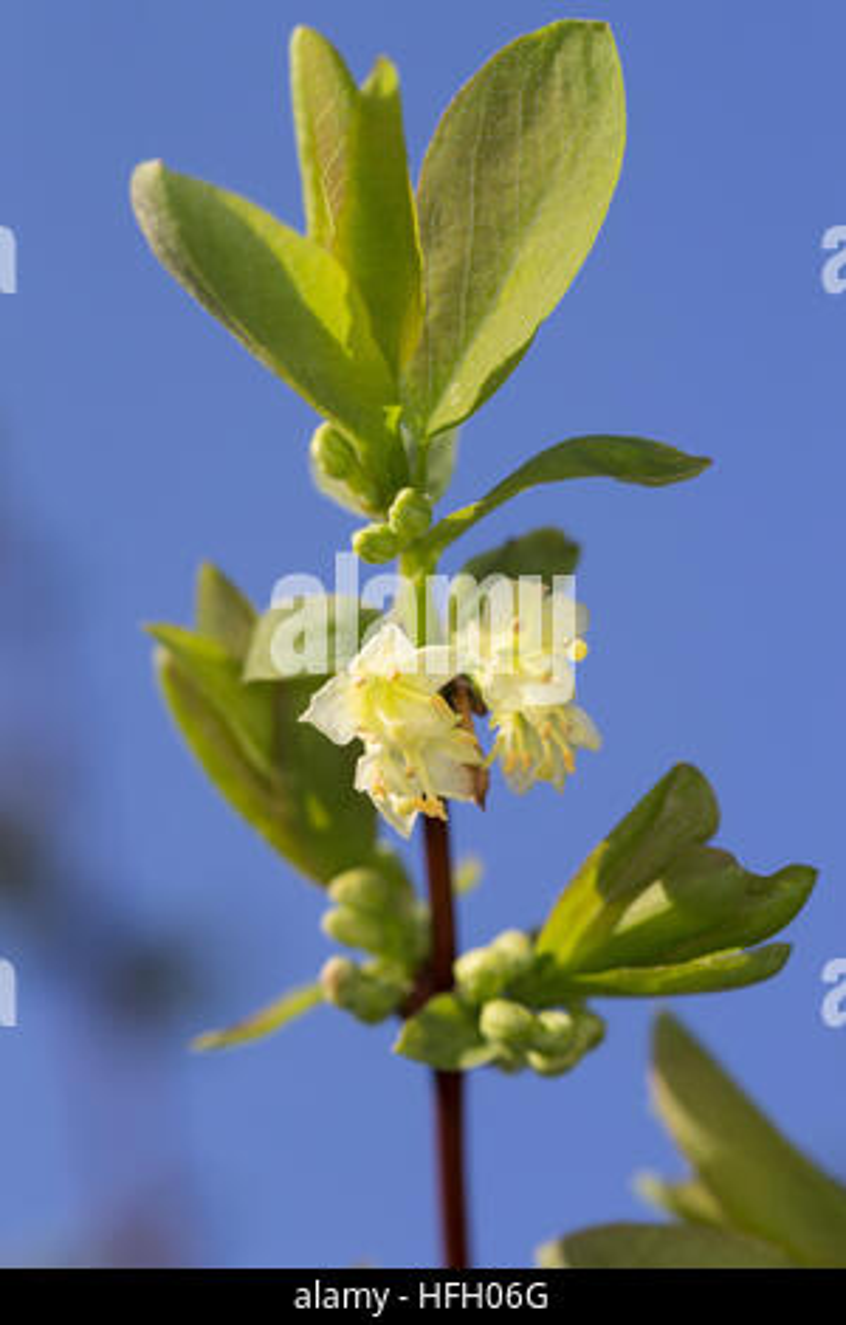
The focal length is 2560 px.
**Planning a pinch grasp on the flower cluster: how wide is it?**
0.6 inches.

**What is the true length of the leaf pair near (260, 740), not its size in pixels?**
0.9 inches.

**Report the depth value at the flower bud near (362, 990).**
6.7 inches.

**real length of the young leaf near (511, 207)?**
1.1 inches.

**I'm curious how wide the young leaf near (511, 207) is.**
0.4 inches.

